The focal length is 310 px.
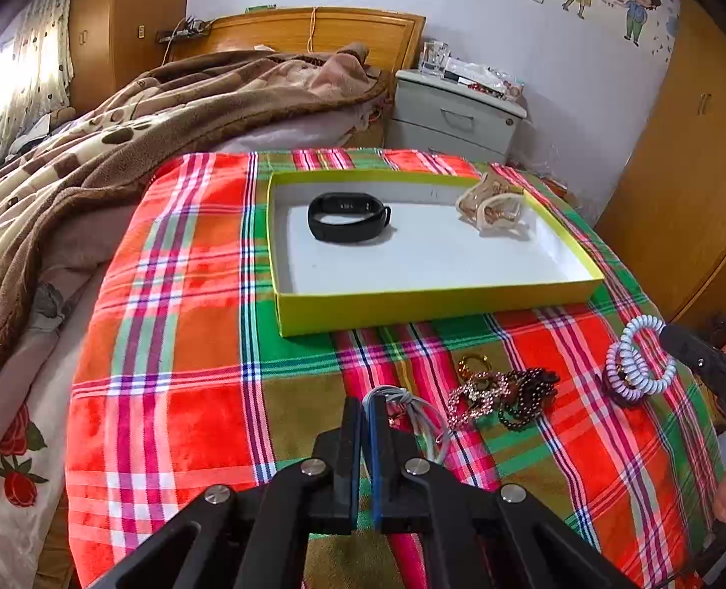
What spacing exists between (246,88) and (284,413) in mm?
1024

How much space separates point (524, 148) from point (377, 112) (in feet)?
1.970

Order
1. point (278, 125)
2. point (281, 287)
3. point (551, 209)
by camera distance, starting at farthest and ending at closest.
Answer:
point (278, 125) → point (551, 209) → point (281, 287)

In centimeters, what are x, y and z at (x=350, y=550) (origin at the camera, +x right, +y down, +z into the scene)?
(-0.5, 10.9, 9.9)

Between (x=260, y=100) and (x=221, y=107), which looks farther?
(x=260, y=100)

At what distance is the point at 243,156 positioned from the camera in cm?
32.5

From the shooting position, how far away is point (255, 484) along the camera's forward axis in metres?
0.113

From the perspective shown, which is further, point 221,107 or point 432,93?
point 432,93

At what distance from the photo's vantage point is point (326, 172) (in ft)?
0.837

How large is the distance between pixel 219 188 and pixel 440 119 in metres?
0.786

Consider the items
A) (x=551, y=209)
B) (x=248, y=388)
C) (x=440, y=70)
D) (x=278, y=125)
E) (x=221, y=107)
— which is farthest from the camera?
(x=440, y=70)

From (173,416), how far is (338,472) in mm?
104

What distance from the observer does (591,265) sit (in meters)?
0.232

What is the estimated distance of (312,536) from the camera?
0.333 feet

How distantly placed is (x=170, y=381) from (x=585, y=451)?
0.828ft

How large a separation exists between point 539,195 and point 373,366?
39.7 centimetres

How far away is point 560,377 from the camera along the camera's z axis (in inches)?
7.02

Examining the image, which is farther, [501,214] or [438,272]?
[501,214]

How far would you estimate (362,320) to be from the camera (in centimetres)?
17.6

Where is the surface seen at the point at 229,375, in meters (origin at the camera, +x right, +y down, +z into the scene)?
(-0.070, 0.041, 0.147)

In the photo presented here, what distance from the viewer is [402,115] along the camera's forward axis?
0.834 metres

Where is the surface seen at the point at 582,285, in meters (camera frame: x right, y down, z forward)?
(0.184, -0.012, 0.212)

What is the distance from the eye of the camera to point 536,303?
0.212 metres
